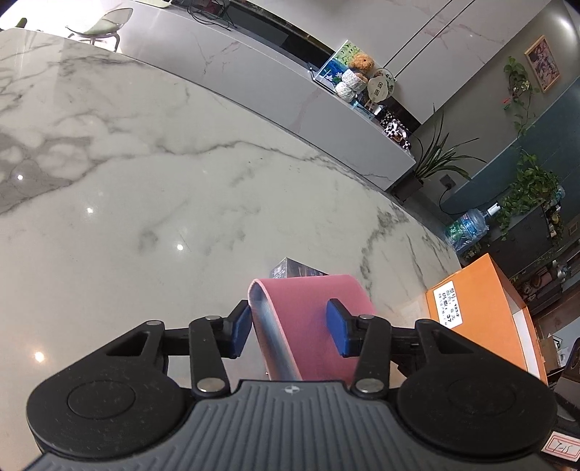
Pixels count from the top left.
**Question:** How far away from the viewer does the white marble table located at (x=145, y=181) sit?
(A) 0.20 m
(B) 0.39 m
**Answer:** (A)

**Question:** Which is nearer to the camera, would you say: the surface at (x=404, y=58) or the orange container box located at (x=482, y=312)?
(A) the surface at (x=404, y=58)
(B) the orange container box located at (x=482, y=312)
**Answer:** (B)

**Question:** How far off is the surface at (x=408, y=116) from whoever took this picture?
(A) 2.35 m
(B) 1.56 m
(C) 1.04 m
(D) 3.55 m
**Answer:** (B)

**Question:** Which is closer to where the photo was taken from, the surface at (x=501, y=192) or the surface at (x=306, y=178)?
(A) the surface at (x=501, y=192)
(B) the surface at (x=306, y=178)
**Answer:** (B)

**Question:** How far back is the surface at (x=461, y=128) relative to the surface at (x=172, y=136), as seen by the camera?
(A) 0.79 m
(B) 2.31 m
(C) 1.35 m
**Answer:** (C)

